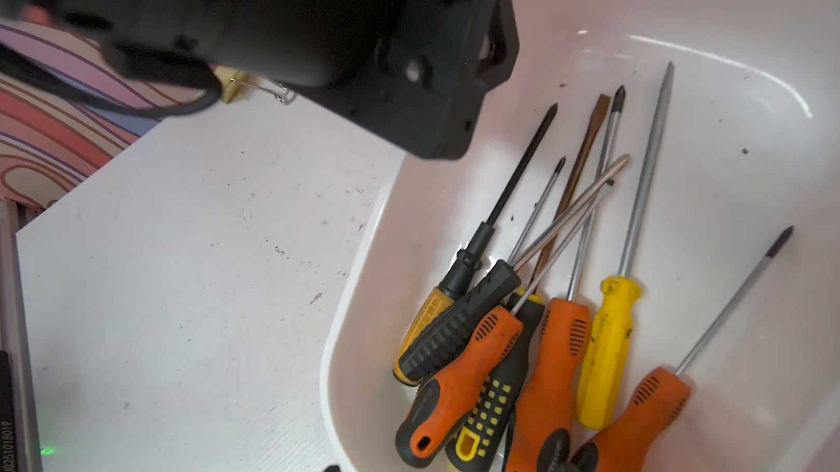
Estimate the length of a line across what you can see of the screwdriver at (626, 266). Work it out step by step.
Physical size ≈ 18.2 cm
Endpoints: (589, 428), (673, 65)
Size in pixels = √((673 - 589)² + (428 - 65)²) = 373 px
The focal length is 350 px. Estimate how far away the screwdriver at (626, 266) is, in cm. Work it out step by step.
Depth = focal length · physical size / size in pixels = 350 · 18.2 / 373 = 17.1 cm
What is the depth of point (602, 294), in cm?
18.7
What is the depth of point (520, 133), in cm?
21.3
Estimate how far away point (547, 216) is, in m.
0.204
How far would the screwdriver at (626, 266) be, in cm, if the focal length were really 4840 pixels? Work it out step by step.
Depth = focal length · physical size / size in pixels = 4840 · 18.2 / 373 = 236.2 cm
